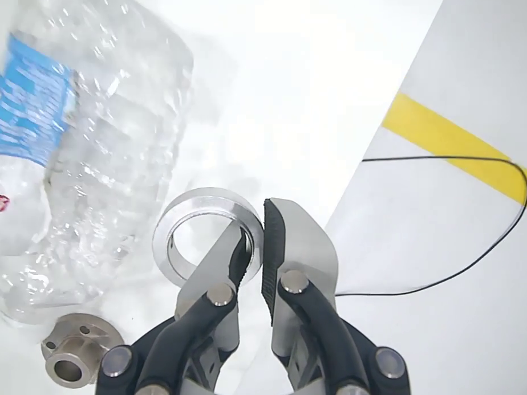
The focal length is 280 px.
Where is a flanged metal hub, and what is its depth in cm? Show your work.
Position in the image: (76, 353)
Edge pixels: (54, 381), (100, 318)
Size in pixels = √((100 − 54)² + (381 − 318)²) = 78 px
Real size ≈ 4.5 cm
Depth = focal length × real size / size in pixels = 280 × 4.5 / 78 = 16.2 cm
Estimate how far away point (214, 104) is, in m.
0.150
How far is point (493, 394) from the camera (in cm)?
96.3
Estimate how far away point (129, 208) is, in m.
0.132
